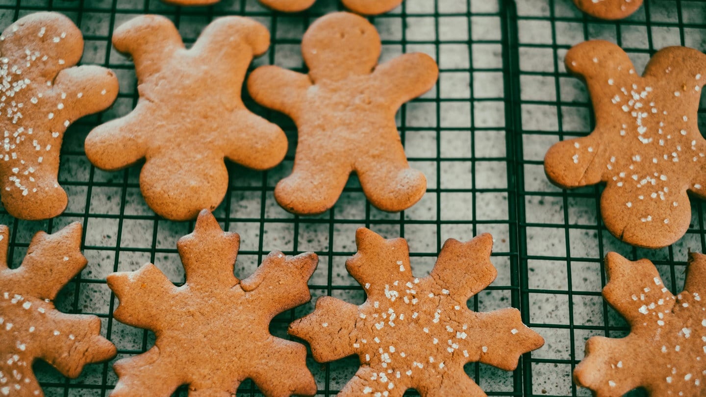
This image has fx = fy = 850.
Input: Find the real distance, not the image one, between the gingerbread cookie at (x=416, y=321) and the plain gingerbread cookie at (x=213, y=321).
Output: Around 3.0 inches.
Input: distance from camera to the gingerbread cookie at (x=416, y=321)?
Output: Approximately 12.4 inches.
Input: Can you tell how far the point at (x=116, y=218) is from the camera?
Output: 13.2 inches, roughly.
Input: Distance, the point at (x=116, y=218) to the point at (x=562, y=152)?
Output: I get 7.0 inches.
Input: What's the camera's distance to the plain gingerbread cookie at (x=213, y=321)?
Output: 12.3 inches or so.
Input: What distance is the point at (x=562, y=152) from the camera at?
Output: That's 13.1 inches.
